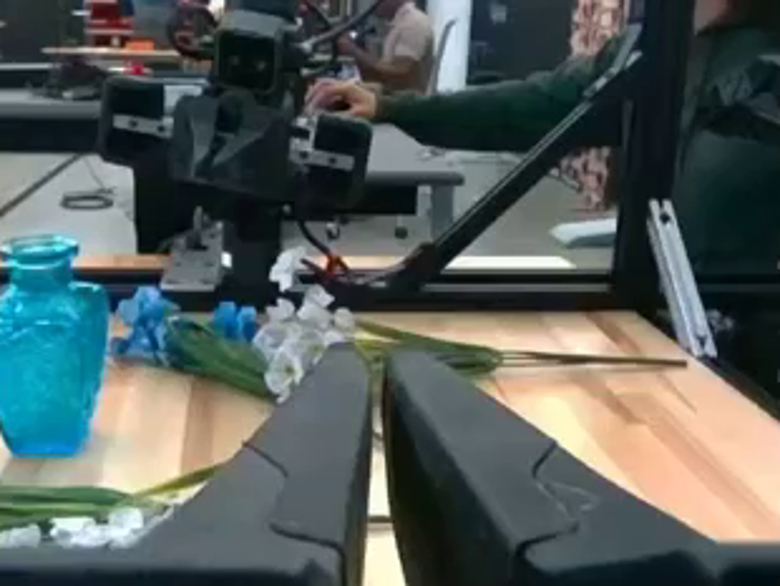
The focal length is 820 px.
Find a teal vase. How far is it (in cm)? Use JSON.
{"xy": [39, 330], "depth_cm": 46.9}
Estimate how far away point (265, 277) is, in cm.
70.4
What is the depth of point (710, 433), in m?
0.536
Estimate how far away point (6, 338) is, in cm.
46.2
